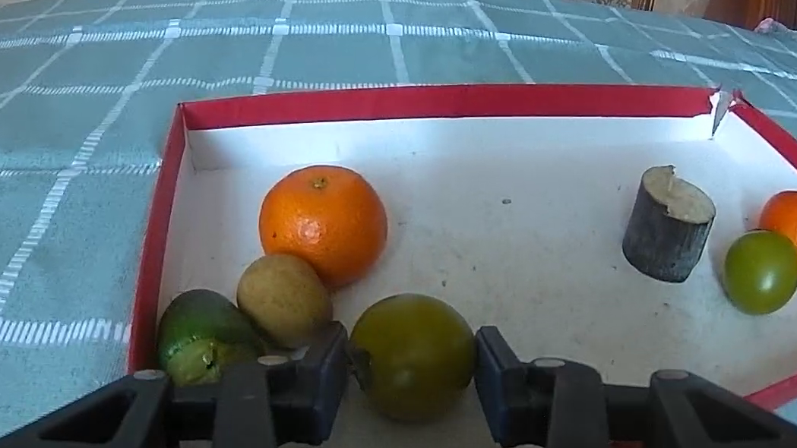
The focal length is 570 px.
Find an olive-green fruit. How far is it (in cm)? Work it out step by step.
Position in the image: (411, 356)
Opposite edges: (357, 369), (474, 346)
Span in pixels = sqrt((474 - 357)^2 + (369 - 346)^2) = 119 px
Physical span ≈ 3.0 cm
Depth = focal length * physical span / span in pixels = 570 * 3.0 / 119 = 14.4 cm
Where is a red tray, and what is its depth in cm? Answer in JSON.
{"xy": [451, 95], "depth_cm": 27.2}
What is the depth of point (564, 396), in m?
0.089
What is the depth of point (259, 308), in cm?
15.4
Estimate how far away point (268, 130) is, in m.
0.253
